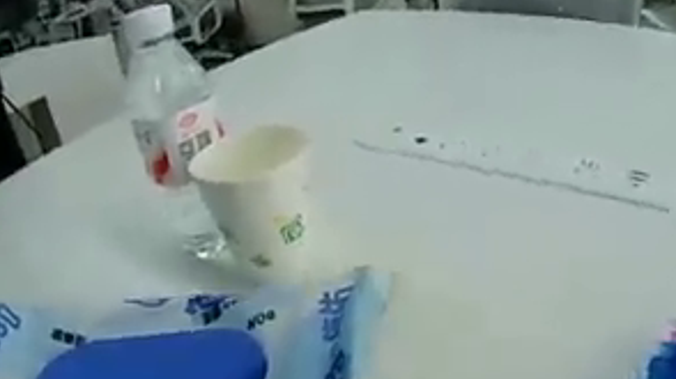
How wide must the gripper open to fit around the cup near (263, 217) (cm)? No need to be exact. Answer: 6 cm.
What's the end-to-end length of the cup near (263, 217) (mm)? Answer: 91 mm.
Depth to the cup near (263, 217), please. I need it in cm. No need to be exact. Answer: 28 cm.
